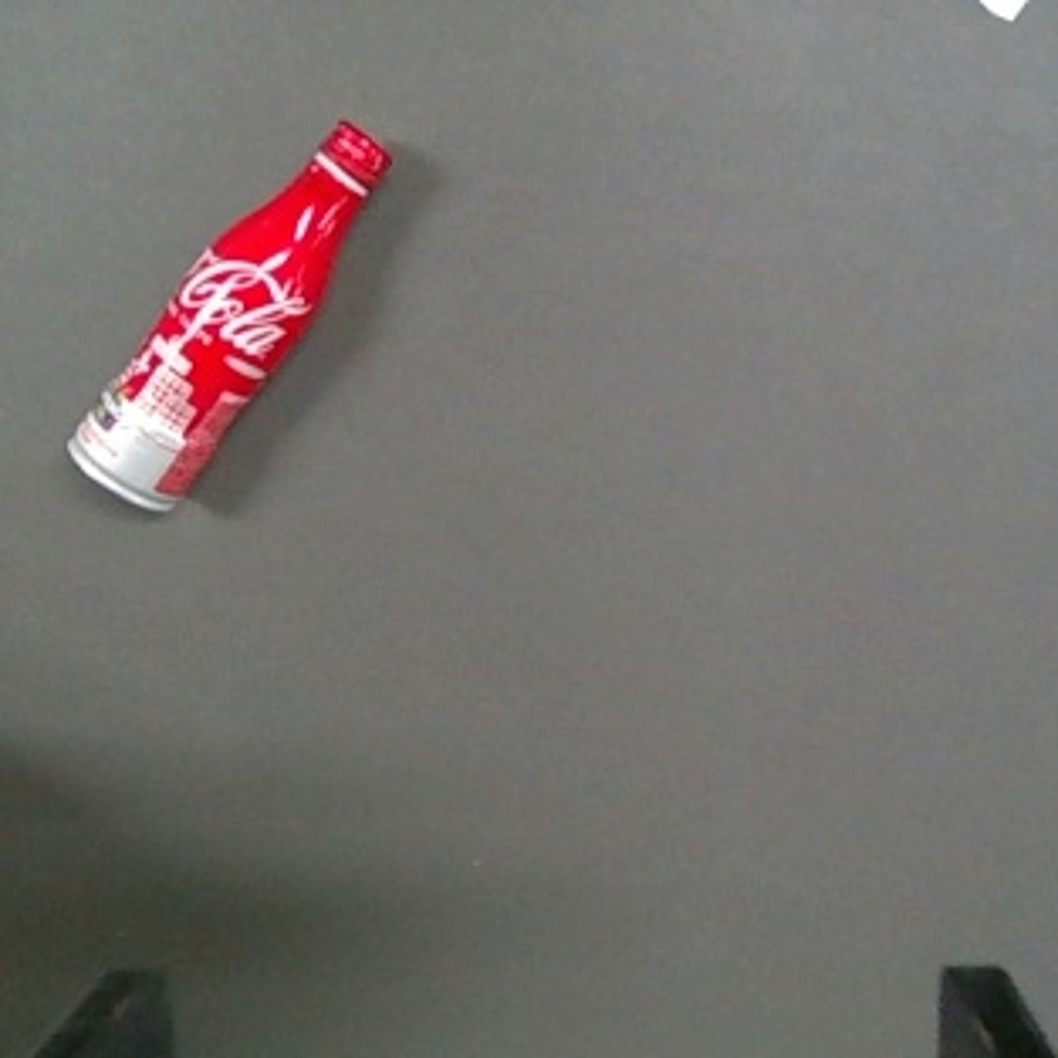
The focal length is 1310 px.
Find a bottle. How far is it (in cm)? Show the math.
Position in the image: (238, 316)
Endpoints: (111, 493), (365, 134)
Size in pixels = sqrt((365 - 111)^2 + (493 - 134)^2) = 440 px
Physical size: about 18.7 cm
Depth = focal length * physical size / size in pixels = 1310 * 18.7 / 440 = 55.7 cm
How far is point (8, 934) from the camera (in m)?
0.630
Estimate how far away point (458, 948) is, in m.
0.637
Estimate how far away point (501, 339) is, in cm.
59.5
